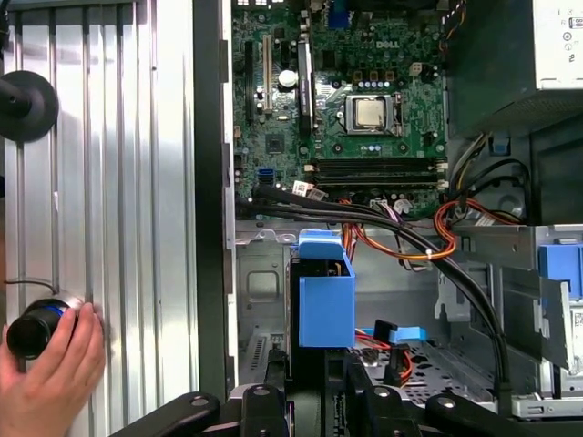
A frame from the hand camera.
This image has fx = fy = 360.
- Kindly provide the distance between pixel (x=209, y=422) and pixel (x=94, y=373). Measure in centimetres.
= 37.1
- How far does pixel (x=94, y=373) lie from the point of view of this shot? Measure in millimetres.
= 392
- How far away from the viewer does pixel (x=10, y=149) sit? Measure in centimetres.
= 42.1
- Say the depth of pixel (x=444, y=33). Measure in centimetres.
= 41.4
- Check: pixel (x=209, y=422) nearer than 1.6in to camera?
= Nope
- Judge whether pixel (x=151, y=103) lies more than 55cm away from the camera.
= Nope
